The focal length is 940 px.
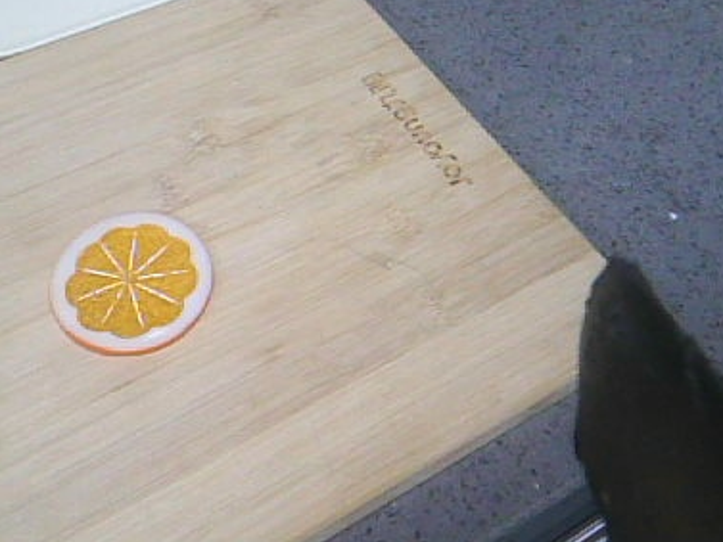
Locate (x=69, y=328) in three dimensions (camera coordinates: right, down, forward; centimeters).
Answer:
(-10.0, 2.0, 32.4)

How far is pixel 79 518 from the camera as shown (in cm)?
29.4

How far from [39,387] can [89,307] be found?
32 mm

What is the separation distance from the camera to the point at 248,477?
30.6cm

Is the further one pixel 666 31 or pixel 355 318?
pixel 666 31

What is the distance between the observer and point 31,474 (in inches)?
11.80

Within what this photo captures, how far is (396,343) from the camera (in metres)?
0.335

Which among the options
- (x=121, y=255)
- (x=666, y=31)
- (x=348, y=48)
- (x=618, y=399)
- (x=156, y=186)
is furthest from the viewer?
(x=666, y=31)

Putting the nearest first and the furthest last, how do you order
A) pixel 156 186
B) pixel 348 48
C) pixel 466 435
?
1. pixel 466 435
2. pixel 156 186
3. pixel 348 48

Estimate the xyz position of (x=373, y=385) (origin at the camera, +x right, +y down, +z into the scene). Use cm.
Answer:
(0.4, 3.9, 32.5)

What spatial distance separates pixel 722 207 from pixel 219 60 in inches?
8.54

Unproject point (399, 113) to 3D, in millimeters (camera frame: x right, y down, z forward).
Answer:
(16, -66, 391)

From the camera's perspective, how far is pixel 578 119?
0.412 m

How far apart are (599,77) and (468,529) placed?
216mm

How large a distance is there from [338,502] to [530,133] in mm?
185

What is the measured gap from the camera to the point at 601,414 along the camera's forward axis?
0.108m

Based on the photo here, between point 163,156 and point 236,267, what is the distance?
0.061 m

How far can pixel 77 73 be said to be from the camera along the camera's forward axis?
39.3 centimetres

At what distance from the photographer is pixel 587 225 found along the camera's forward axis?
1.249ft

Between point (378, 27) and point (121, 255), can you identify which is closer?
point (121, 255)

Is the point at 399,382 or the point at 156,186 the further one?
the point at 156,186

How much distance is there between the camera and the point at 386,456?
31.4 cm

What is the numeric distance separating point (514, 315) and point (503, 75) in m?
0.132
